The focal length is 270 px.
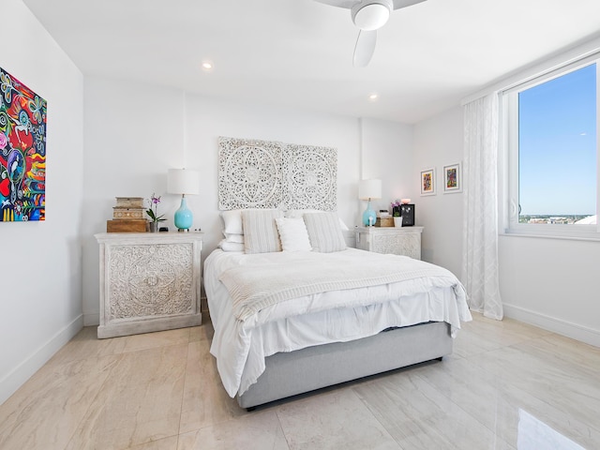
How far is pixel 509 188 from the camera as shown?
2990mm

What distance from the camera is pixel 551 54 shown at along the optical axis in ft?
7.93

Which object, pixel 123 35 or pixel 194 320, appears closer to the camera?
pixel 123 35

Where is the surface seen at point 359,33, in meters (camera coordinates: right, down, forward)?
(0.42, -1.37, 1.94)

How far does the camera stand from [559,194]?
261 centimetres

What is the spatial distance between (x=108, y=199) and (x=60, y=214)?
1.77ft

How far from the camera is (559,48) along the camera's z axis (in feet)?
7.60

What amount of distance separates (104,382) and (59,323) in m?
0.92

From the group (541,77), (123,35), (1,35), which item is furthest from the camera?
(541,77)

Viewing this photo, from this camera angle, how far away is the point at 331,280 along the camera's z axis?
1.58 meters

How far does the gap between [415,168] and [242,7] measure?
3.25 meters

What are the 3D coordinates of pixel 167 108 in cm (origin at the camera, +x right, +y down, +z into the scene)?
(-147, -130, 302)

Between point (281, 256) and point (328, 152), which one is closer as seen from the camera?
point (281, 256)

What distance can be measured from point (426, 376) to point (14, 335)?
8.71 feet

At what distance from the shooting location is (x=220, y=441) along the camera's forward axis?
4.21ft

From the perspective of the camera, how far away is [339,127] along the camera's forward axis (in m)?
3.82

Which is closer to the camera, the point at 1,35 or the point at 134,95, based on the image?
the point at 1,35

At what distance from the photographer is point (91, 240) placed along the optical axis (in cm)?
277

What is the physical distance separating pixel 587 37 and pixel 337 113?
2392 mm

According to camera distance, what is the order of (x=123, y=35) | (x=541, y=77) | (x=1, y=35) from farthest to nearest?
(x=541, y=77)
(x=123, y=35)
(x=1, y=35)

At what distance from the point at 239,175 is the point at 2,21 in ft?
6.82

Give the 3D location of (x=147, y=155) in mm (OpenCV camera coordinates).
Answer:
(-1656, -759, 2955)

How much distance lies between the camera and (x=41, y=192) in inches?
77.2
